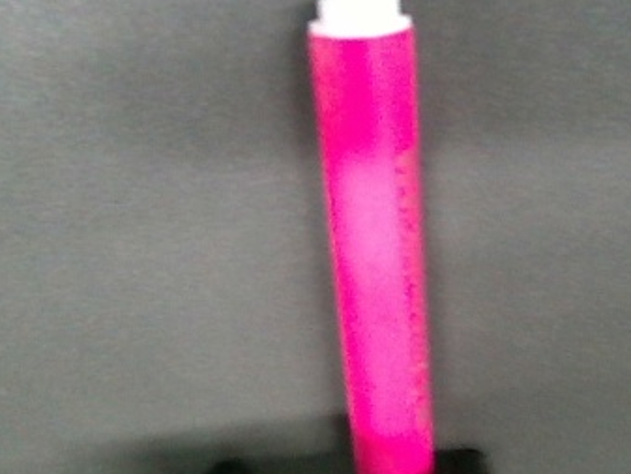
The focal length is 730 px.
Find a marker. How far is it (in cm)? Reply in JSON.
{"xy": [360, 34], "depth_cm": 11.0}
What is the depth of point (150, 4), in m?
0.12
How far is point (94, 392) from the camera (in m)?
0.15
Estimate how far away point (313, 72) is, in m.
0.12
